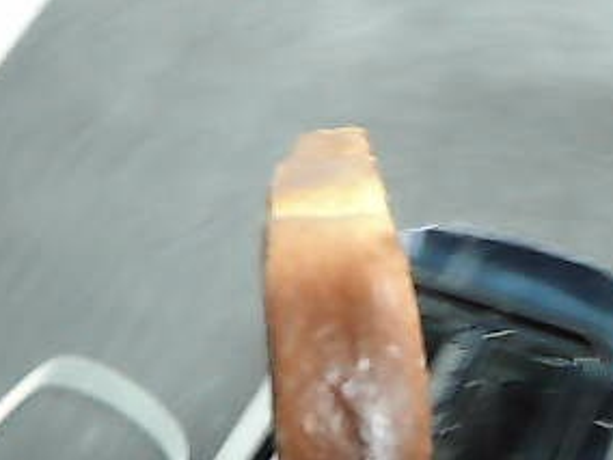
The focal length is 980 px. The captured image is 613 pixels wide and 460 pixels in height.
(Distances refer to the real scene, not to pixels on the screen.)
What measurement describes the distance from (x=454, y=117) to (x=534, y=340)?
0.399 m

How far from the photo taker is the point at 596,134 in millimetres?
752

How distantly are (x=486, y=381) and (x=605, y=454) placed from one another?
6.2cm

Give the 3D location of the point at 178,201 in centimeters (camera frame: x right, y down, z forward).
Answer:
(-10.4, -2.2, 80.2)

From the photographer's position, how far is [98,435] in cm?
66.5

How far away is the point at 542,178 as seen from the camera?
73.5cm

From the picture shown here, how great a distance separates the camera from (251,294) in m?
0.720

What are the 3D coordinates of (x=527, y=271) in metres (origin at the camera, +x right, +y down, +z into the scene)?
(0.103, 0.019, 0.452)

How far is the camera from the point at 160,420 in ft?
2.171

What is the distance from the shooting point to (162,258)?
764mm

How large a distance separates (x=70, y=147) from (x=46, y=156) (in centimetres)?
2.2

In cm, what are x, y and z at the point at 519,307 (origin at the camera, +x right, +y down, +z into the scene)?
(9.7, 3.5, 44.0)

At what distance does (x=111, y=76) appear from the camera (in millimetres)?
935

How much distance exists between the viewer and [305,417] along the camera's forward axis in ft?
0.344

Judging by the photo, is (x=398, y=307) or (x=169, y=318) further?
(x=169, y=318)

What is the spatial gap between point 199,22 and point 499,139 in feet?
1.125

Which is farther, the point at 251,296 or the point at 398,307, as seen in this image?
the point at 251,296

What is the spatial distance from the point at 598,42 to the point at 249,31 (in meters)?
0.321

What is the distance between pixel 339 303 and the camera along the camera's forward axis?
0.108m

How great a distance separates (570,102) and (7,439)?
495 millimetres
